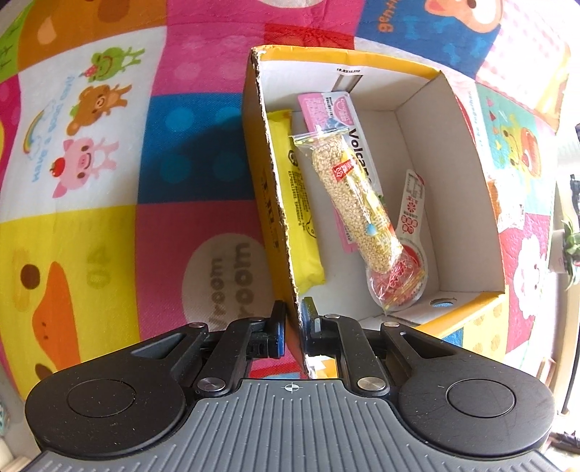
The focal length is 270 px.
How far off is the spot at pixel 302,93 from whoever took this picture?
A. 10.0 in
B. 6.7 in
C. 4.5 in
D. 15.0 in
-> B
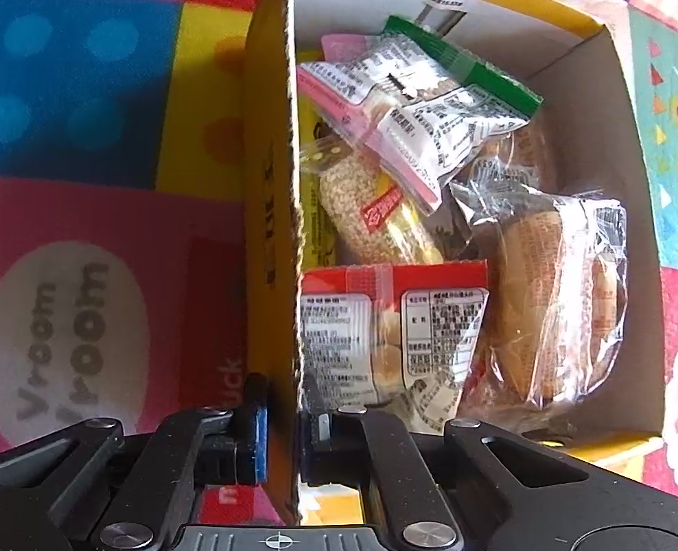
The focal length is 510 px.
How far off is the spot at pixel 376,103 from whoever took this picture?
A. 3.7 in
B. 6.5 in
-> B
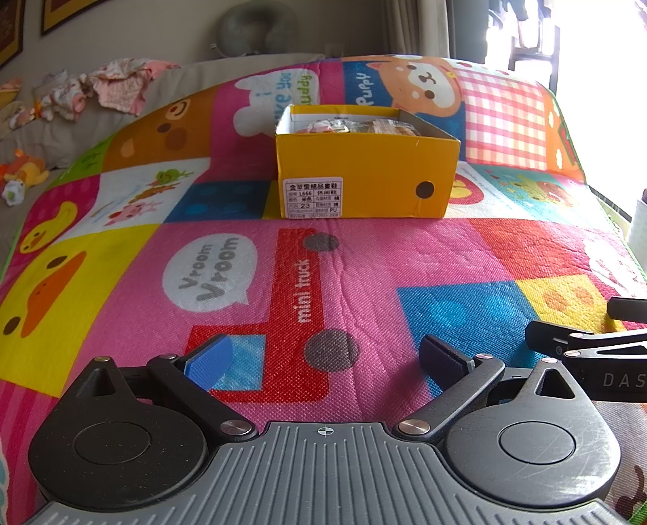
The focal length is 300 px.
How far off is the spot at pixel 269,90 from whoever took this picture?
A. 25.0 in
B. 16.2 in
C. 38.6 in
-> B
